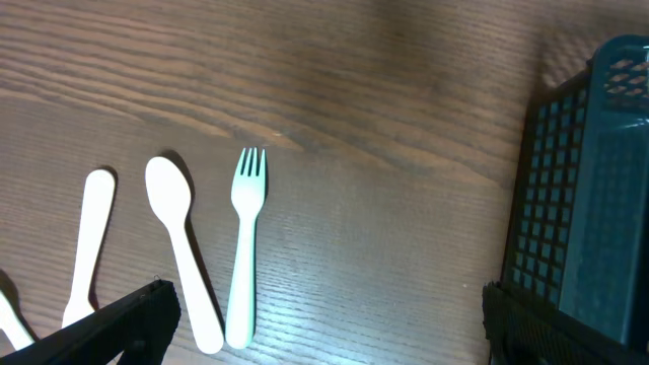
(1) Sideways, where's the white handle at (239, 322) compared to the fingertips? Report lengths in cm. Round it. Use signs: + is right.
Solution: -7
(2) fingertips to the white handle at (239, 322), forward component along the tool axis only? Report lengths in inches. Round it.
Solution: 4
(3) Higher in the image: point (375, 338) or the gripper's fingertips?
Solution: the gripper's fingertips
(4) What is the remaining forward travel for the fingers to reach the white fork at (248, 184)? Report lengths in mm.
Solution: 160
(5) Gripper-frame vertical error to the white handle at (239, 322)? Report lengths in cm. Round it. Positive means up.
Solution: -14
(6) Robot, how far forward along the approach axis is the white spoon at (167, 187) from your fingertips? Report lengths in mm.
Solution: 161
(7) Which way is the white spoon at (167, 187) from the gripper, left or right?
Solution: left
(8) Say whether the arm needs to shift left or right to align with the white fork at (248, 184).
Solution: left
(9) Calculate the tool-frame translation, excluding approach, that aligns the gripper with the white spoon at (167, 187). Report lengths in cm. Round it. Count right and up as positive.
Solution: -13, -4
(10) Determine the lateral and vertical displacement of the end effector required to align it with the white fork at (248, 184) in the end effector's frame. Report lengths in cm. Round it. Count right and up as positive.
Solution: -6, -4
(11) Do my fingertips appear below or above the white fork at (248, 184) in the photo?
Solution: below
